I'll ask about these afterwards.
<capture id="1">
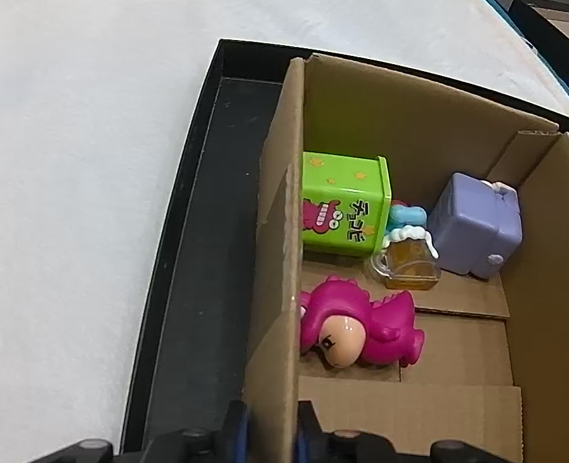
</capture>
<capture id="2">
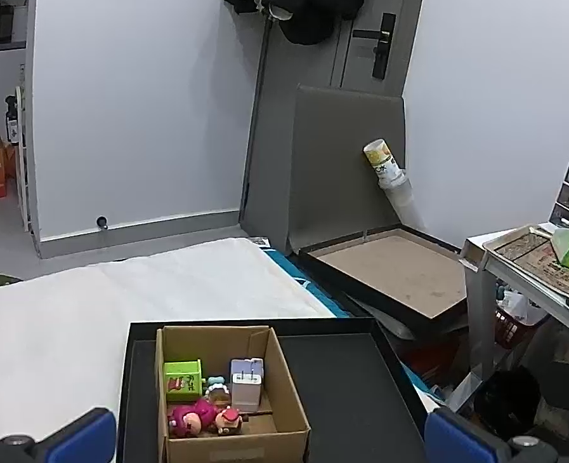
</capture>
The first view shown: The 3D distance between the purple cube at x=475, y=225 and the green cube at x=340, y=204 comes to 0.077 metres.
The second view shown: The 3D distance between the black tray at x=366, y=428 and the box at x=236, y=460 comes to 0.229 metres.
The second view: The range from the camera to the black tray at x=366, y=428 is 0.600 metres.
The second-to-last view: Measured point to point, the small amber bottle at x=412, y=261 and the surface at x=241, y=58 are 0.198 metres apart.
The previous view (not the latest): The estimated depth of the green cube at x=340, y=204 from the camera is 0.220 metres.
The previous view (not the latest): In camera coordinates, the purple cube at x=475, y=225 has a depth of 0.236 metres.
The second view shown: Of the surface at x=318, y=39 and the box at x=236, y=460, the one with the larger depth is the surface at x=318, y=39.
